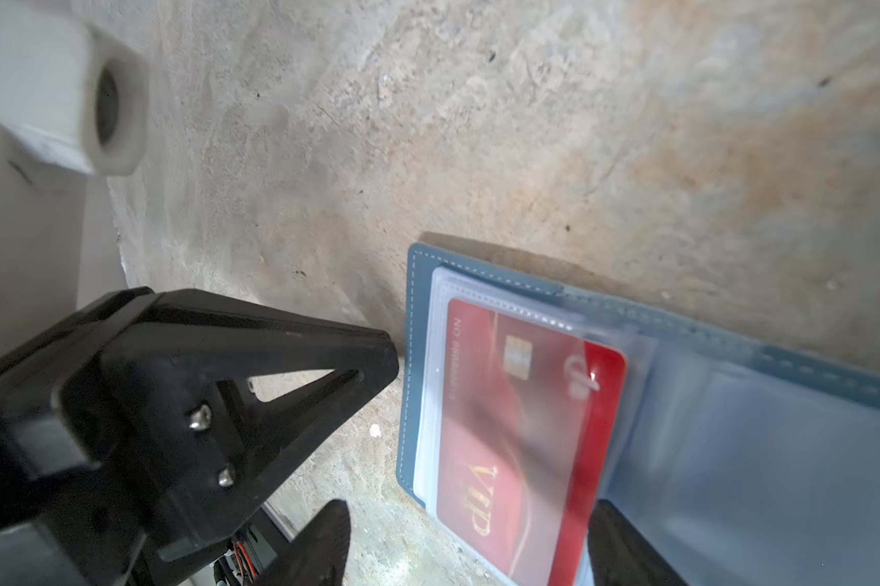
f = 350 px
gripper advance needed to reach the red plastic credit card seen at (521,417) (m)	0.019
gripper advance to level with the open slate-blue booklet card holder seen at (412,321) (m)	0.054
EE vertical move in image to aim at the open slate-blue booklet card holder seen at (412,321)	up
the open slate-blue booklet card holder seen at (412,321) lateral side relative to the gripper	left
